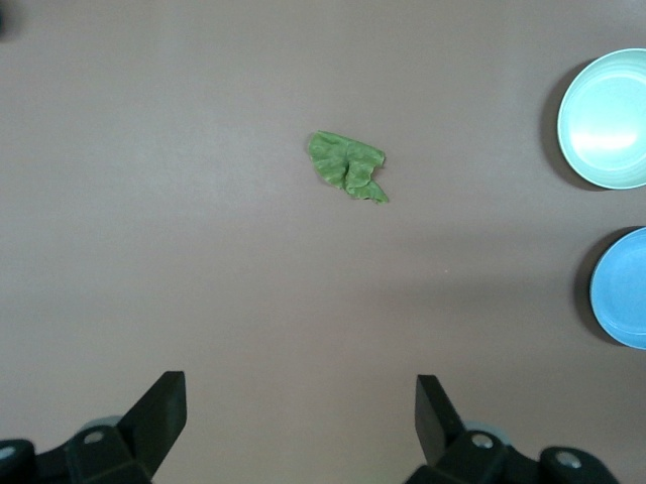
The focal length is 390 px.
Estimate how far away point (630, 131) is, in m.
0.585
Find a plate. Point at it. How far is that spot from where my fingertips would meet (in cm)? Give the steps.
Where the fingertips would meet: pixel (301, 394), depth ≈ 16.4 cm
Plate: pixel (602, 113), depth ≈ 58.4 cm
Forward = object depth − fingertip depth = 58.4 − 16.4 = 42.0 cm
Right of the fingertips ≈ 42.6 cm
Down from the fingertips ≈ -26.2 cm
Total distance = √(forward² + right² + down²) = √(42.0² + 42.6² + (-26.2)²) = 65.3 cm
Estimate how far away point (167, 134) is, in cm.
60.8
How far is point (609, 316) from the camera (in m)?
0.615
